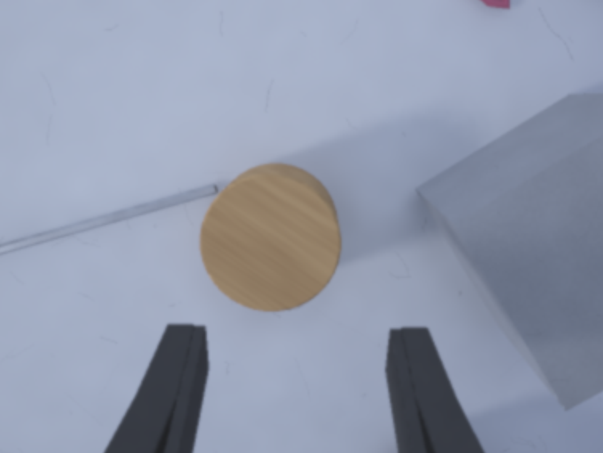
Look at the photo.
pixel (552,297) z distance from camera: 0.135 m
Distance (the block near (598,238), the cylinder near (271,238)): 0.078 m
spatial distance pixel (459,20) to pixel (428,118): 0.029 m
